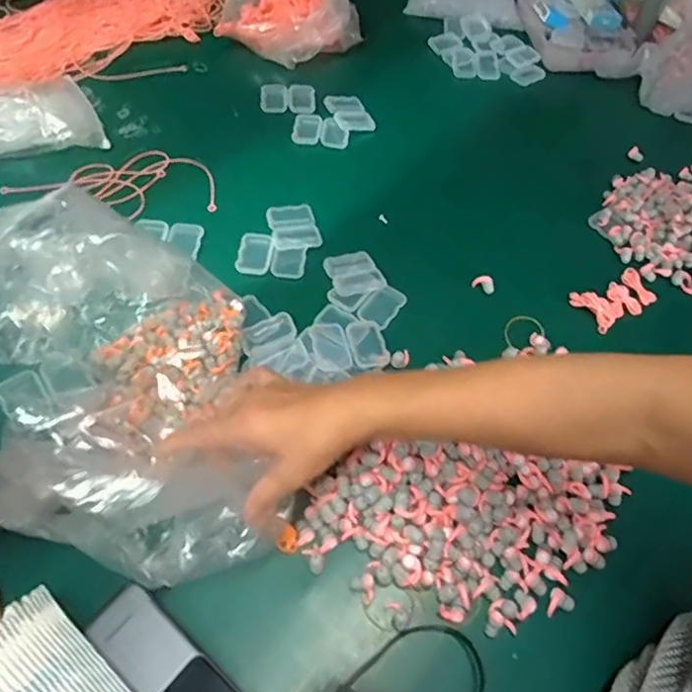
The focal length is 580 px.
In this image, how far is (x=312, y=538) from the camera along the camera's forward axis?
0.51 meters

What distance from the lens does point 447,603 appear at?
1.603 ft

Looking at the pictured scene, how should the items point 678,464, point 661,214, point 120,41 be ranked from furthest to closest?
point 120,41, point 661,214, point 678,464

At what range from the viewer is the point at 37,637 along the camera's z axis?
421 millimetres

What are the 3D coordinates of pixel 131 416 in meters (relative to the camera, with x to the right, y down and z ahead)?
(-0.188, 0.061, 0.537)

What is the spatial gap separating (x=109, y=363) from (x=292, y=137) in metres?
0.41

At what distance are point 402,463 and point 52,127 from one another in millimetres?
618

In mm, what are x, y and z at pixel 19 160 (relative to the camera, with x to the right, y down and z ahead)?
(-403, -232, 739)

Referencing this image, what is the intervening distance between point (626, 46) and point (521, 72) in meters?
0.21

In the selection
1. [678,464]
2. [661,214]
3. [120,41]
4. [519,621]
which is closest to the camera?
[678,464]

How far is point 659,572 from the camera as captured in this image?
507 mm

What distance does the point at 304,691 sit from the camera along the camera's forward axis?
1.522ft

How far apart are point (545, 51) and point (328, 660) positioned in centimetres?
96.0

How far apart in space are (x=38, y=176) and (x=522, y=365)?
653 millimetres

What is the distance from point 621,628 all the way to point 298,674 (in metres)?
0.27

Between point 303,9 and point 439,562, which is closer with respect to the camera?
point 439,562

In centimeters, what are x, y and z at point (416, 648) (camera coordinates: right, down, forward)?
(5.8, 24.0, 47.8)

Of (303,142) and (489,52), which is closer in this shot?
(303,142)

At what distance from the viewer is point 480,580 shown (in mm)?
501

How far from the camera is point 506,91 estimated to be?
36.84 inches

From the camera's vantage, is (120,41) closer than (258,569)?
No

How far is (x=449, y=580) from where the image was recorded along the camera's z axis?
49.1cm

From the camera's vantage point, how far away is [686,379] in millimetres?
327
